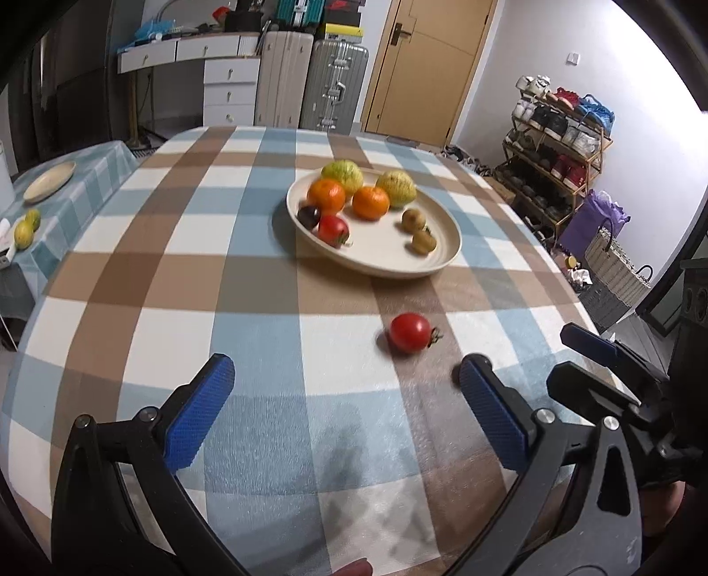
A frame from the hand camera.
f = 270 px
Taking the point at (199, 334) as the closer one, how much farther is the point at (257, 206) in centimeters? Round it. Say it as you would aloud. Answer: twelve centimetres
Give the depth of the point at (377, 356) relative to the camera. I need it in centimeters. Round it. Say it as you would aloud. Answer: nineteen centimetres
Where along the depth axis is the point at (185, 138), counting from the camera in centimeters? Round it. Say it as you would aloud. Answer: forty-two centimetres
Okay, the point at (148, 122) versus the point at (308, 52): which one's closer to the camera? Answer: the point at (308, 52)
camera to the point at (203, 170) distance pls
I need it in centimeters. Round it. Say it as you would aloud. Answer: thirty-three centimetres
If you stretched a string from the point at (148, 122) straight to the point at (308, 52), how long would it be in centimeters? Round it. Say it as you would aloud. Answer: one hundred thirty-eight centimetres
